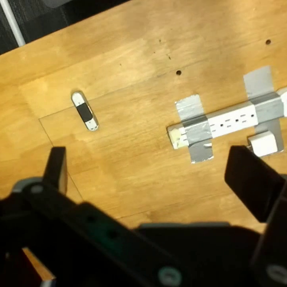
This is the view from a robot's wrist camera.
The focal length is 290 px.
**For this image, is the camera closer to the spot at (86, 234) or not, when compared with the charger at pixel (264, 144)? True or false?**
True

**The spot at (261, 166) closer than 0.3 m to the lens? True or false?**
True

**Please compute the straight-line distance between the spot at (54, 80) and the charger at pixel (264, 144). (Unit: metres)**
Approx. 0.446 m

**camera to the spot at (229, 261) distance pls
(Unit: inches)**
Approx. 3.3 in

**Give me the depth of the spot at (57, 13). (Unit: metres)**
Approx. 1.250 m

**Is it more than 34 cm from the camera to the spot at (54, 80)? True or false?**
True

